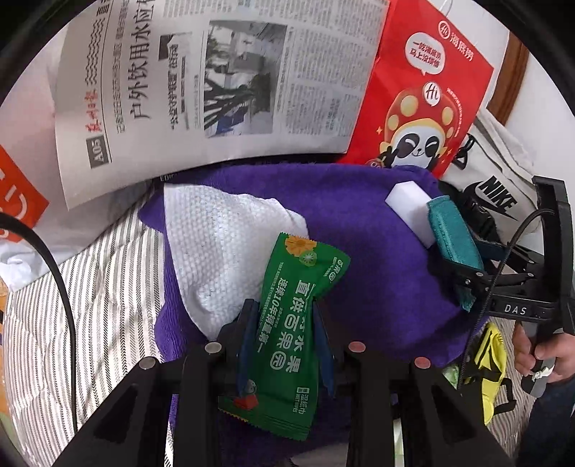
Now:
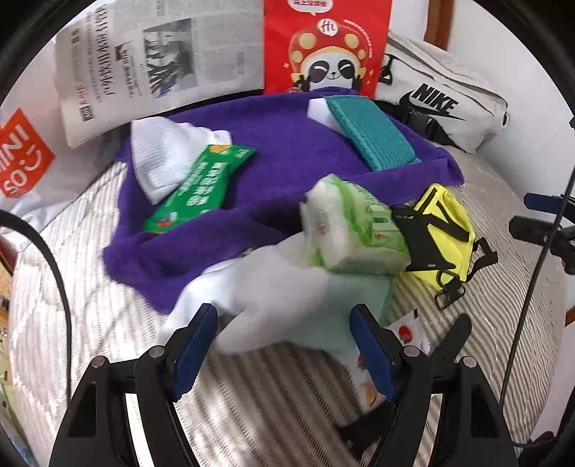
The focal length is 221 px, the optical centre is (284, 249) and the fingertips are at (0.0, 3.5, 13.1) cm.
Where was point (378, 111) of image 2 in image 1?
[463, 225]
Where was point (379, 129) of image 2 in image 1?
[469, 254]
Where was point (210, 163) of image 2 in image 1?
[291, 280]
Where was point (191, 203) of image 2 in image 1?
[276, 366]
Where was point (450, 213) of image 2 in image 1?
[494, 357]
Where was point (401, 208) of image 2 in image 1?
[468, 369]
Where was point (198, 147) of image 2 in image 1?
[270, 237]
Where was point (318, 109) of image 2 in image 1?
[402, 199]
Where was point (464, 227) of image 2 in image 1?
[499, 368]
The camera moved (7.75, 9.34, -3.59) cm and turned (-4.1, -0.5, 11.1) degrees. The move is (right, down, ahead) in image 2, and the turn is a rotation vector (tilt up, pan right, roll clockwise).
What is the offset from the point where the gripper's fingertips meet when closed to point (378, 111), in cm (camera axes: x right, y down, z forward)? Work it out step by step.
Same point in image 1: (463, 225)
Lens distortion: too large to triangulate
Estimated depth ≈ 22.2 cm
Right of the camera ≈ 12.0 cm
Down from the camera ≈ -17.5 cm
Offset = (right, down, depth) - fingertips = (12.0, -17.5, 22.2) - (0.0, 3.5, 13.1) = (12.0, -21.0, 9.1) cm
Between the fingers? no
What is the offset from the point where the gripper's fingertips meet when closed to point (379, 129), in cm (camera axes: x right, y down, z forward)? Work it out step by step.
Same point in image 1: (469, 254)
Lens distortion: too large to triangulate
Estimated depth ≈ 20.9 cm
Right of the camera ≈ 10.9 cm
Down from the camera ≈ -13.8 cm
Offset = (right, down, depth) - fingertips = (10.9, -13.8, 20.9) - (0.0, 3.5, 13.1) = (10.9, -17.3, 7.8) cm
Between the fingers? no
